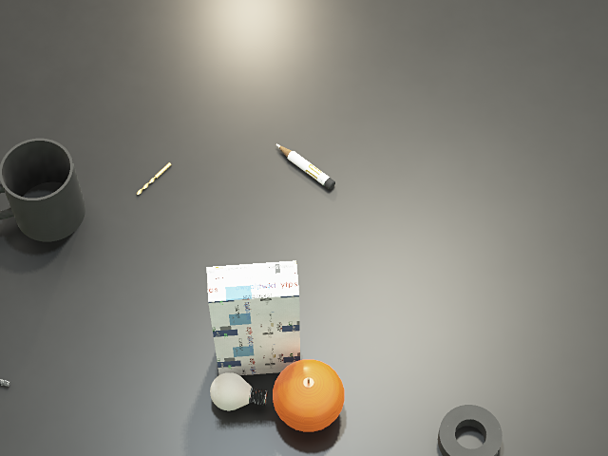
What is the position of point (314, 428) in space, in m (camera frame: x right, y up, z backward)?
(0.011, -0.201, -1.307)

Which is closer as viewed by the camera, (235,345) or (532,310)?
(235,345)

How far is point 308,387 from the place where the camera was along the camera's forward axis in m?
1.292

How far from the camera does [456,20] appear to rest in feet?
5.264

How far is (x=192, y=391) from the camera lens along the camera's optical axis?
136.2 centimetres

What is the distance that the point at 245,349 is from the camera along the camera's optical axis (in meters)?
1.314

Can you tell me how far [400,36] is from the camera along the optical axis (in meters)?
1.592

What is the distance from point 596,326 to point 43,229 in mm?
608

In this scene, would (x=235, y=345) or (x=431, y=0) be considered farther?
(x=431, y=0)

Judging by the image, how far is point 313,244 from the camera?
57.05 inches

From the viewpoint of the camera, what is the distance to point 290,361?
134.9 cm

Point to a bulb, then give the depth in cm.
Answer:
(235, 392), 132.3 cm

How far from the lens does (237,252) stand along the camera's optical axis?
144.5 centimetres

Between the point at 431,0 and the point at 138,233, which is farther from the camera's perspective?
the point at 431,0

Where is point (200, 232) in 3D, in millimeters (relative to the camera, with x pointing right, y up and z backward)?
(-115, -5, -1457)

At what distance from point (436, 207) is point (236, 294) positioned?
0.341 metres

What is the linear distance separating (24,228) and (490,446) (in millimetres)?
557

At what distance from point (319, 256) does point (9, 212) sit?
34.5 cm
